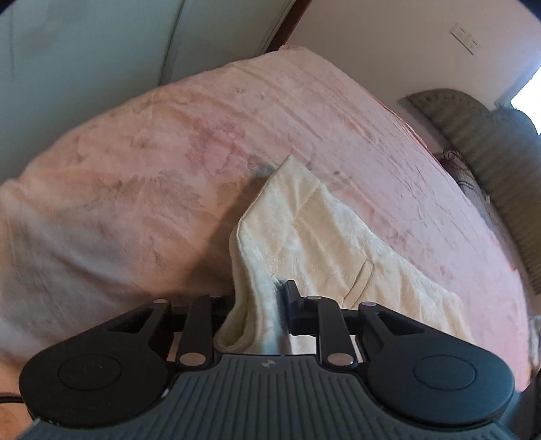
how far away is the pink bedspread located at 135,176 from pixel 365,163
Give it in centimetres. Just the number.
28.8
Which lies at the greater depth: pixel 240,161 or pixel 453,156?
pixel 453,156
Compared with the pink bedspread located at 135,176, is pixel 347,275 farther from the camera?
Yep
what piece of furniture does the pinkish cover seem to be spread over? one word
bed
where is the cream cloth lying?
the cream cloth is lying on top of the pinkish bedspread.
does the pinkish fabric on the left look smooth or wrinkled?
it looks wrinkled, with soft folds running through it.
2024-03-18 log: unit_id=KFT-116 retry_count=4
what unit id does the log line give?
the log line gives the unit id as KFT-116.
